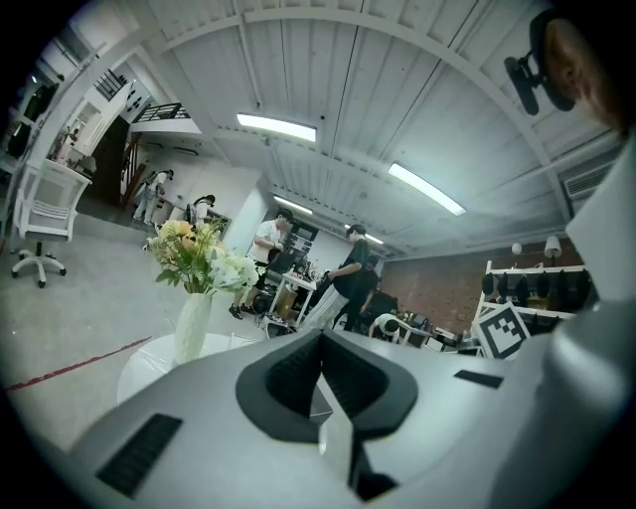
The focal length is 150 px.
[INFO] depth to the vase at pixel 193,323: 0.25 metres
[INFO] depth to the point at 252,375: 0.05 metres
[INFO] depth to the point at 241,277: 0.31 metres
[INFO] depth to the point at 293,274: 2.55 metres
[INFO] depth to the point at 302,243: 4.45 metres
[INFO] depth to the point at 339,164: 2.24 metres
